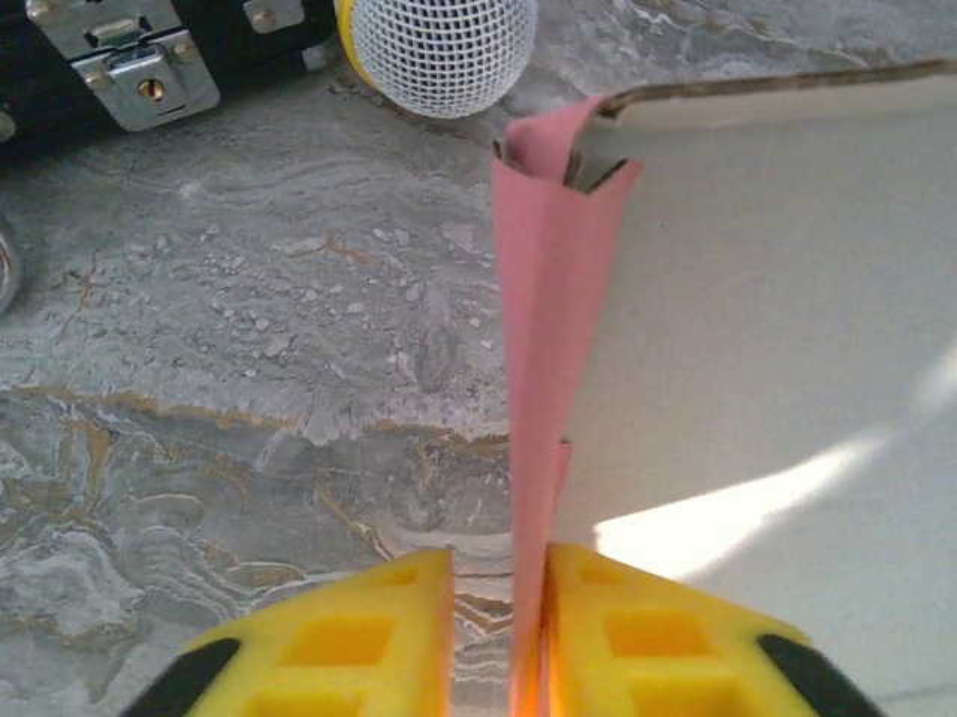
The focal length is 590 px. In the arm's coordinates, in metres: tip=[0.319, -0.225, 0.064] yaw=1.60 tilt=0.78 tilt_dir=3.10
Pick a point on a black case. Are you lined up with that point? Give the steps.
Black case: pixel (136, 61)
Where the gripper would land if it went straight down: (480, 574)
Gap right in the image ≈ -0.082 m
Gap up in the image ≈ 0.111 m
Image right, in the arm's axes = (cos(yaw), sin(yaw)) = (cos(1.60), sin(1.60)) = (-0.029, 1.000)
Image up, in the arm's axes = (-sin(yaw), cos(yaw)) = (-1.000, -0.029)
Move = gap right × image right + gap up × image up = -0.082 × (-0.029, 1.000) + 0.111 × (-1.000, -0.029) = (-0.109, -0.085) m
Goal = tip + move = (0.319, -0.225) + (-0.109, -0.085) = (0.210, -0.310) m
Distance to move = √((-0.109)² + (-0.085)²) = 0.138 m
Lined up (within 0.02 m)? 0.138 ≥ 0.02, so no
